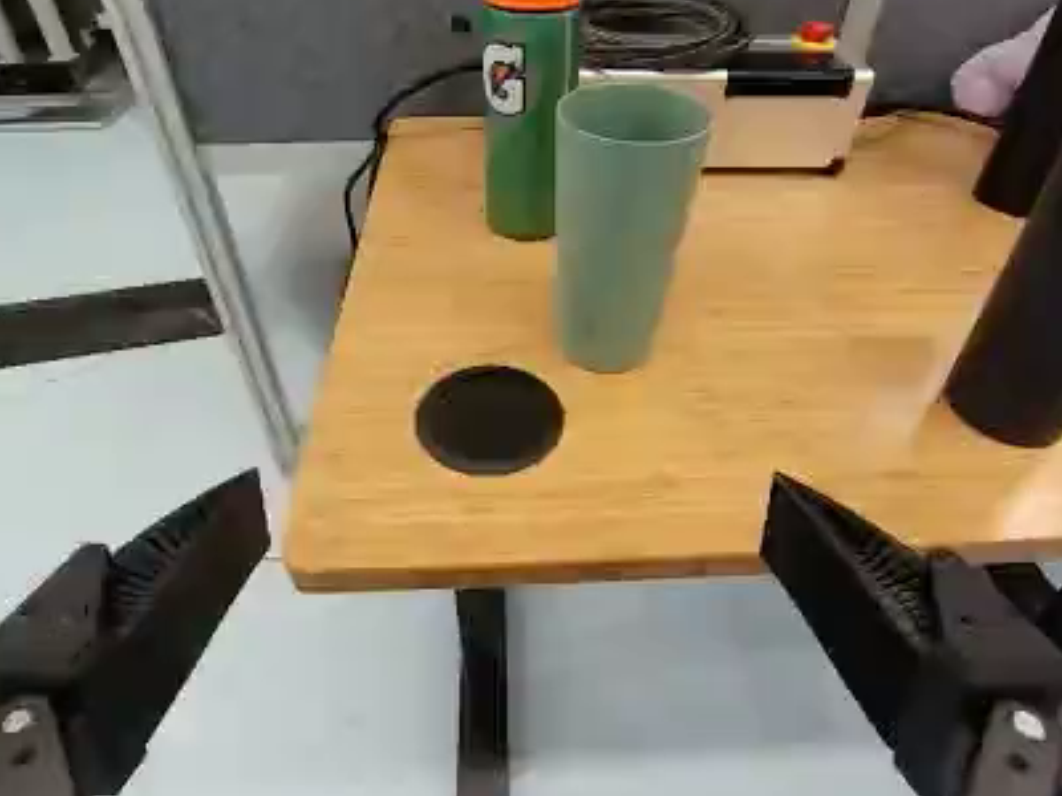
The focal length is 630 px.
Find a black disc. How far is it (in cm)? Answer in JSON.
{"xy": [484, 417], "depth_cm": 40.3}
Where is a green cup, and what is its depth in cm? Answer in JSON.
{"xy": [619, 184], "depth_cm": 33.6}
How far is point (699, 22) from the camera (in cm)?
67.9
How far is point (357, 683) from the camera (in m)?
0.931
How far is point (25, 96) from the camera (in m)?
2.602
